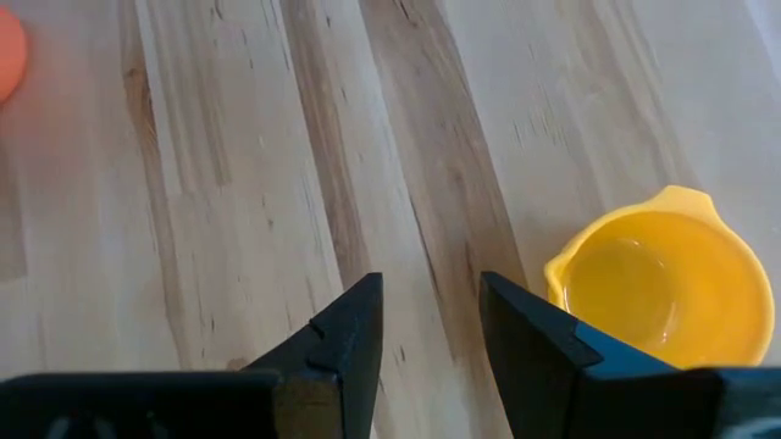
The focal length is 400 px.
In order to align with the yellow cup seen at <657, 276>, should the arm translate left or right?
Right
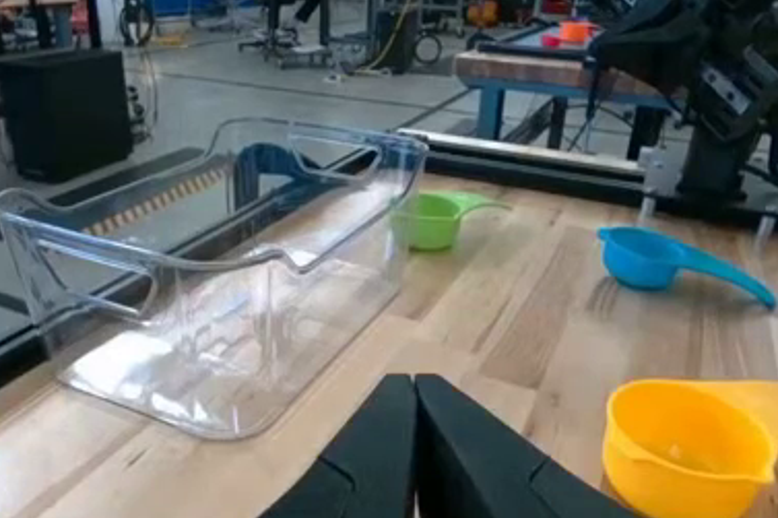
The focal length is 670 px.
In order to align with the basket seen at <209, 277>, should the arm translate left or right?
Left
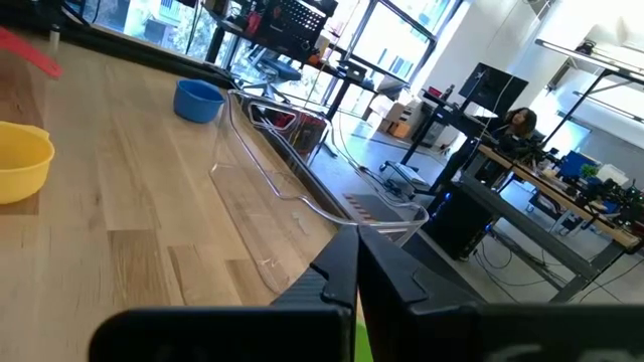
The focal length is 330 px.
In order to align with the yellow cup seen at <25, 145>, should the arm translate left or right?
Left
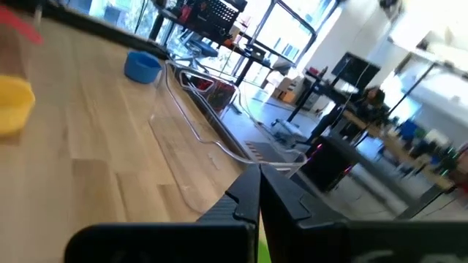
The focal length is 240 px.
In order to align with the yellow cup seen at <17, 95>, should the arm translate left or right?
Left
